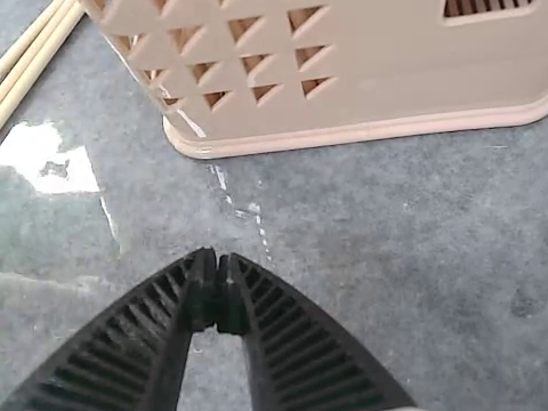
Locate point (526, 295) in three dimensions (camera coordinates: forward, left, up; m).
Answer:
(0.161, -0.077, -0.027)

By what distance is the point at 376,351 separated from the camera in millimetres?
162

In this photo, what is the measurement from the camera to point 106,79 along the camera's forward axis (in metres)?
0.22

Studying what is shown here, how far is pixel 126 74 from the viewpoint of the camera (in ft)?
0.72

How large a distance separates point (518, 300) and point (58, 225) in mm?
162

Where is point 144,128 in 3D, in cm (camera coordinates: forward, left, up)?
(20.7, 5.3, 3.1)

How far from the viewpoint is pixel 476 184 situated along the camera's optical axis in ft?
0.58

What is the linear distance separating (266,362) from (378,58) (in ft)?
0.30

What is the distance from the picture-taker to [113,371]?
88 millimetres

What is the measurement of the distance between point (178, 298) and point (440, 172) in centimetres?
10.8

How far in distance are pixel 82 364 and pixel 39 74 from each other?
6.94 inches

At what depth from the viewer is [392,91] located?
0.16 metres

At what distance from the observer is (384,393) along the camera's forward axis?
0.279ft

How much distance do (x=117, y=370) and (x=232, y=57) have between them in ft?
0.29

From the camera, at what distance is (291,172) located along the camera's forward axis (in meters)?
0.19

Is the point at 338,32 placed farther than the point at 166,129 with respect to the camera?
No

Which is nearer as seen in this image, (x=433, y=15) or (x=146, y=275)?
(x=433, y=15)

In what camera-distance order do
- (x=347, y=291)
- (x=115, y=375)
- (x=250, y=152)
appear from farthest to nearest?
1. (x=250, y=152)
2. (x=347, y=291)
3. (x=115, y=375)

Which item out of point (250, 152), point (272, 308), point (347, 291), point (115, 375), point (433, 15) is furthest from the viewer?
point (250, 152)

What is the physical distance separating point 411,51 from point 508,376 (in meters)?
0.10

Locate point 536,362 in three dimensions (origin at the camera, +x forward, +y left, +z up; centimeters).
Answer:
(15.4, -7.6, -4.5)

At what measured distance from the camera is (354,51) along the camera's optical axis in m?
0.14
